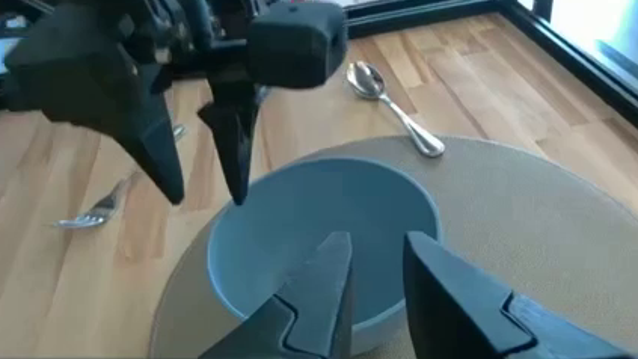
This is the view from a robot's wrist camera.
Side of the spoon near 391,103 with respect to the end effector: left or right?
[1] right
[2] left
Answer: 1
How far does the hand need to go straight ahead to be even with the spoon near 391,103?
[1] 43 cm
[2] 21 cm
Answer: 1
